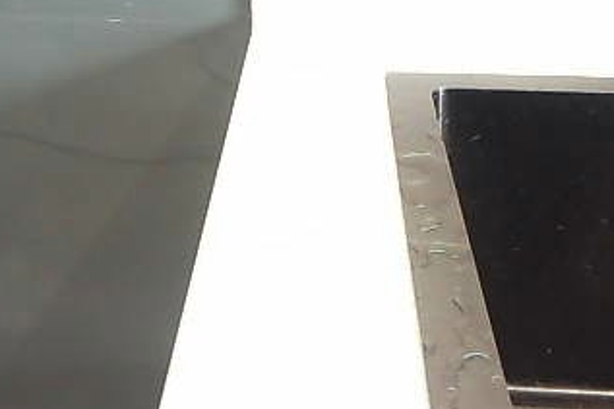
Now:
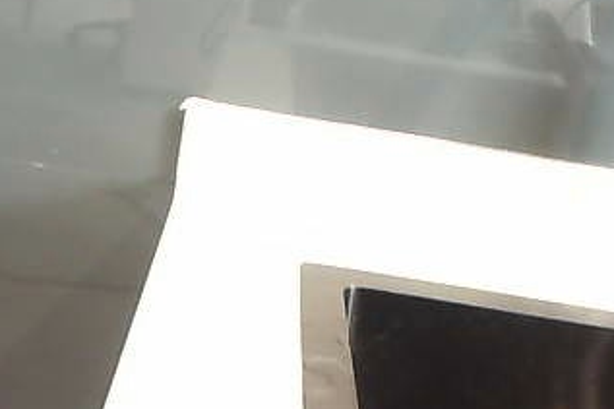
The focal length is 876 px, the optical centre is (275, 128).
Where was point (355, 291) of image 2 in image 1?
[444, 93]
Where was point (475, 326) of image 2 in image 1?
[572, 111]
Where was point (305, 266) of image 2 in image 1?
[390, 75]
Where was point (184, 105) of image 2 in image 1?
out of view
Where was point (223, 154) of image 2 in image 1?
out of view
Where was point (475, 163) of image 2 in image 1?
out of view
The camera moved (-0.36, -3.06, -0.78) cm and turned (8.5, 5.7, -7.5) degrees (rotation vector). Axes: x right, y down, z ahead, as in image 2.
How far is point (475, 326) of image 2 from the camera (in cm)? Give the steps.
In image 1: (572, 111)
Lens distortion: small
Without the rotation = (572, 111) rotated by (-8.5, -5.7, 7.5) degrees = (472, 273)
Shift in y = 273 − 326 = -53 px
Pixels from centre = 273 − 128 = 145 px
Depth = (focal length × move down − pixels from centre × move ahead) / shift = (876 × (-3.06) − 145 × (-0.78)) / (-53) = (-2680.56 − (-113.1)) / (-53) = -2567.46 / (-53) = 48.4 cm
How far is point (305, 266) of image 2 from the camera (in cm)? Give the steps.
In image 1: (390, 75)
Lens distortion: small
Without the rotation = (390, 75) rotated by (-8.5, -5.7, 7.5) degrees = (300, 215)
Shift in y = 215 − 266 = -51 px
Pixels from centre = 215 − 128 = 87 px
Depth = (focal length × move down − pixels from centre × move ahead) / shift = (876 × (-3.06) − 87 × (-0.78)) / (-51) = (-2680.56 − (-67.86)) / (-51) = -2612.7 / (-51) = 51.2 cm
